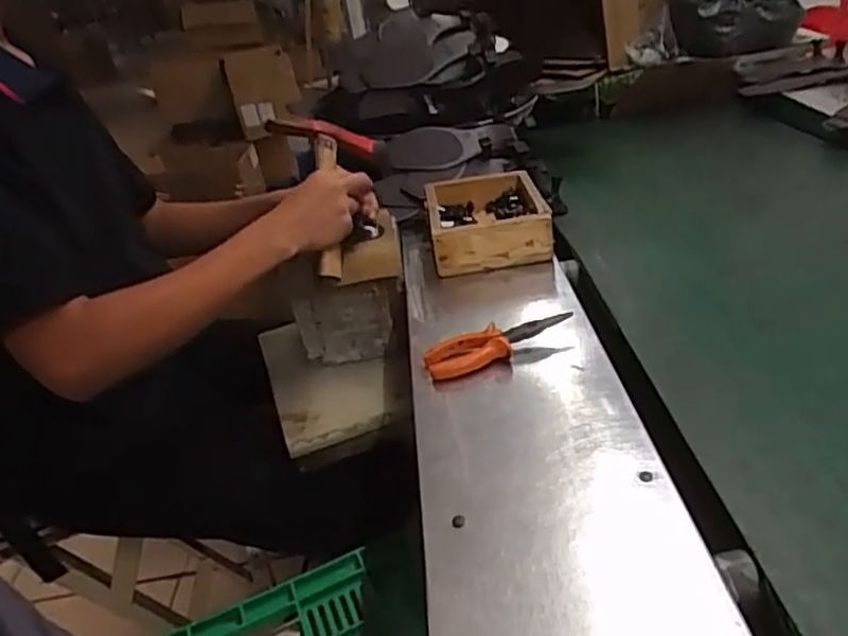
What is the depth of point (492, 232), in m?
0.91
